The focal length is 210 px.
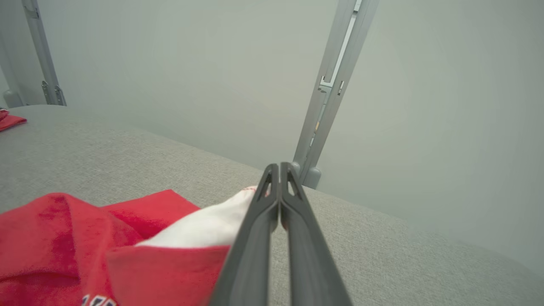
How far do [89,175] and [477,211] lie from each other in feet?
2.849

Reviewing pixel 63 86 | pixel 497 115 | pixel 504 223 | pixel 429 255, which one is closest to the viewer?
pixel 429 255

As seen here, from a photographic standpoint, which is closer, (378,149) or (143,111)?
(378,149)

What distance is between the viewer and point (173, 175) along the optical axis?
1.002 feet

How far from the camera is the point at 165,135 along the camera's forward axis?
736mm

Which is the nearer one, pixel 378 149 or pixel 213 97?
pixel 378 149

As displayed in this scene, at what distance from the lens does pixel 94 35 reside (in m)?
0.639

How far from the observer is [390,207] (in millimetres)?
627

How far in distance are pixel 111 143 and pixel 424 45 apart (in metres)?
0.637

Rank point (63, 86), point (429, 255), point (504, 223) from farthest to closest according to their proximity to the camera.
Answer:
1. point (63, 86)
2. point (504, 223)
3. point (429, 255)

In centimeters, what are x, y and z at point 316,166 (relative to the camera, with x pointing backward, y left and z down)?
(-64.1, -13.7, 4.5)

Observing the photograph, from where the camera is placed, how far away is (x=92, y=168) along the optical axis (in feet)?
0.914

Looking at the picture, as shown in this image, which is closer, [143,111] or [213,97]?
[213,97]

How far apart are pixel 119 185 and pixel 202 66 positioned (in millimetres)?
431

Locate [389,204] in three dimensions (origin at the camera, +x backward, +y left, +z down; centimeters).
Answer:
(-62.5, -35.2, 15.7)

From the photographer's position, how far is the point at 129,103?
2.353 ft

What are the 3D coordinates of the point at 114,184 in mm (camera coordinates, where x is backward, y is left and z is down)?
(-264, 202, 42)

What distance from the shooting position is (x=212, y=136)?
68.2 centimetres

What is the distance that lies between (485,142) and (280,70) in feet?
1.724

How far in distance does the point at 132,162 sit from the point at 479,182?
2.552 ft

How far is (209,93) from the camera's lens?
0.619 meters

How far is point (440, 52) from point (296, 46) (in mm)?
309

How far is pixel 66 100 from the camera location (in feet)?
2.652
